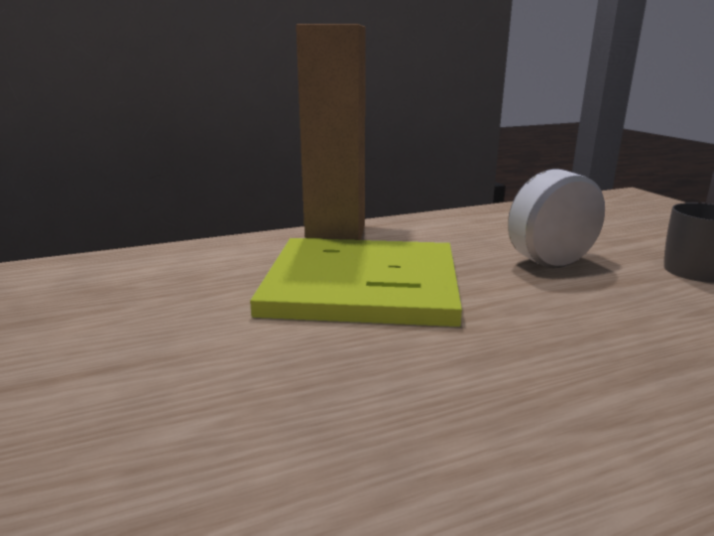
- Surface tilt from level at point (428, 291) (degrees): 0°
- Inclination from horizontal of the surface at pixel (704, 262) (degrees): 84°
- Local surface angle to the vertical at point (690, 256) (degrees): 5°
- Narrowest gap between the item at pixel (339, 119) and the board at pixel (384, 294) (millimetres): 7 millimeters
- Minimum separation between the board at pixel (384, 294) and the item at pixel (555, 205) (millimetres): 53 millimeters
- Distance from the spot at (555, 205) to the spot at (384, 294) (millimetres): 174 millimeters
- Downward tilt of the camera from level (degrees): 22°
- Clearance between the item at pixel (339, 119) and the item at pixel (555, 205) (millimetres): 139 millimeters
